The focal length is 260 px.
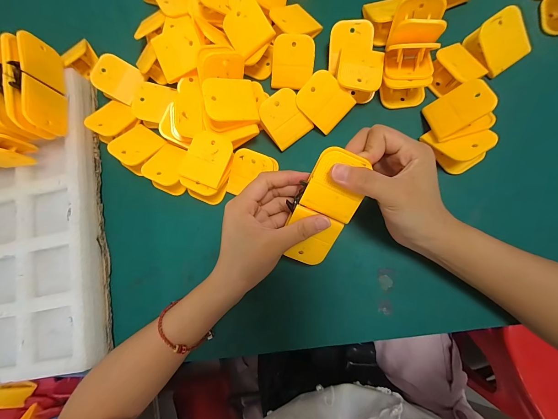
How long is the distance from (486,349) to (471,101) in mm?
550

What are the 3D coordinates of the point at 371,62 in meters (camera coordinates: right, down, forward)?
(0.101, -0.160, 0.281)

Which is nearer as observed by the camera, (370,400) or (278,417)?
(278,417)

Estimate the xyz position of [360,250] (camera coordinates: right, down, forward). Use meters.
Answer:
(0.088, 0.045, 0.279)

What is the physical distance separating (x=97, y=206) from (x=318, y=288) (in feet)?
0.928

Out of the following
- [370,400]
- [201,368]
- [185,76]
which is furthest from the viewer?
[201,368]

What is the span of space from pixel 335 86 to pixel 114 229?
31.2cm

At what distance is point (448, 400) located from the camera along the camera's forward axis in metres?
0.378

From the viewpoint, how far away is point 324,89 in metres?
0.279

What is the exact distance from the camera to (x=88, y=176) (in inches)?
12.33

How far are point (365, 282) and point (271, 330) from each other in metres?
0.115

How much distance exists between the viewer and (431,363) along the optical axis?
1.237 feet

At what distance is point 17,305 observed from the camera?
285mm

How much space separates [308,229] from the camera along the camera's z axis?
226 mm

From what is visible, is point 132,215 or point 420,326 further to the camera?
point 132,215

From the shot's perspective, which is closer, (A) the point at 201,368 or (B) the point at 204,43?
(B) the point at 204,43

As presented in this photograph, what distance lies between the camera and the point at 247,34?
295mm

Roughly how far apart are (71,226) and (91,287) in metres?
0.073

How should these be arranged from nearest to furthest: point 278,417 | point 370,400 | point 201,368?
point 278,417, point 370,400, point 201,368

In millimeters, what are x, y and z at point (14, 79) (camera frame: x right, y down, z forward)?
(-281, -138, 275)

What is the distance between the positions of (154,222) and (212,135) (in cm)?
12.7

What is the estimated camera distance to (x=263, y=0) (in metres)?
0.296

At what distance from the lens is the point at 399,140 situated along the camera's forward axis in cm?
21.1
